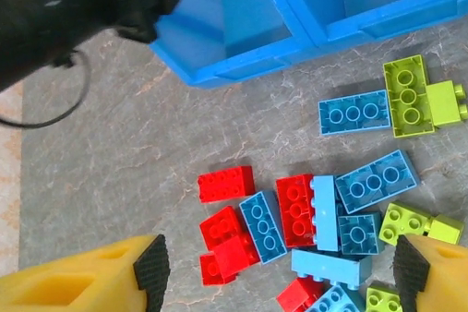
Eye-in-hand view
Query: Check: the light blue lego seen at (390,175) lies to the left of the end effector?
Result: Nope.
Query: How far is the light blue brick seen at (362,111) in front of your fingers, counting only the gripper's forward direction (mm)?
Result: 221 millimeters.
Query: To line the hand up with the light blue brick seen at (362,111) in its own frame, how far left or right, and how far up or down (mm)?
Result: Right: 73 millimeters, then down: 64 millimeters.
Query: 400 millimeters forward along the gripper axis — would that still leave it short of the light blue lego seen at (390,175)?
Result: Nope.
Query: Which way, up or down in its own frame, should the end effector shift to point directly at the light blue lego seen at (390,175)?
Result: Down.
